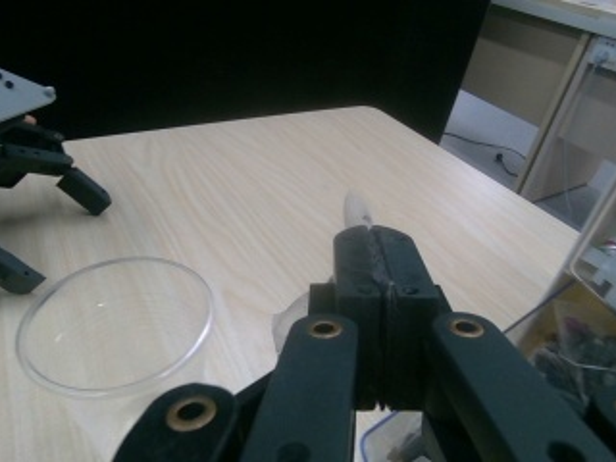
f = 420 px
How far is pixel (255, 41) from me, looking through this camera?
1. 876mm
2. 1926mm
1. 876mm
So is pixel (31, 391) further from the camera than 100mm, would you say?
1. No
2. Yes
2. Yes
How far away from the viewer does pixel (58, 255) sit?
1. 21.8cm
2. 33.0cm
2. 33.0cm
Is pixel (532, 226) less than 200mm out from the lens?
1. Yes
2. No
2. No
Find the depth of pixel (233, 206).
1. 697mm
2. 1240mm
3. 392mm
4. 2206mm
3. 392mm
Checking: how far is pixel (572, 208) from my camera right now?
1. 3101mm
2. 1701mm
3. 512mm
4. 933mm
2. 1701mm
